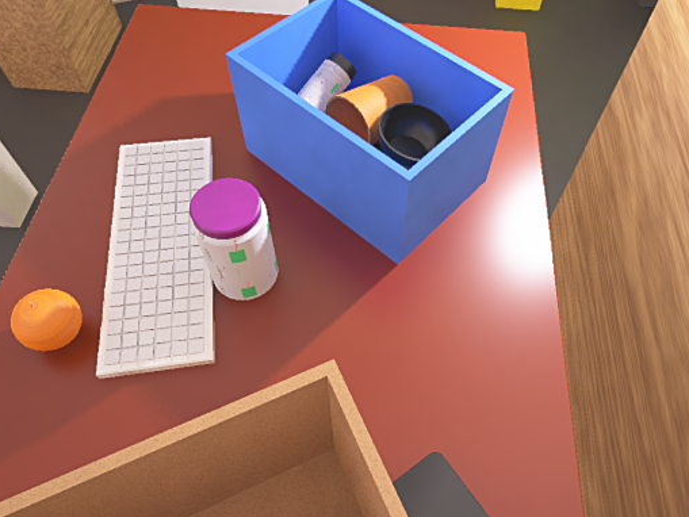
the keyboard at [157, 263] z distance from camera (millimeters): 731
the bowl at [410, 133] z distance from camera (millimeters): 763
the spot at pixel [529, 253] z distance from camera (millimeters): 749
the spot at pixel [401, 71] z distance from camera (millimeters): 786
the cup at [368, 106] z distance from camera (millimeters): 724
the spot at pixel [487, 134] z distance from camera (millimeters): 702
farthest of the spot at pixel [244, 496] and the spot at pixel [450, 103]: spot at pixel [450, 103]
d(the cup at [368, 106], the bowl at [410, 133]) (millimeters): 75
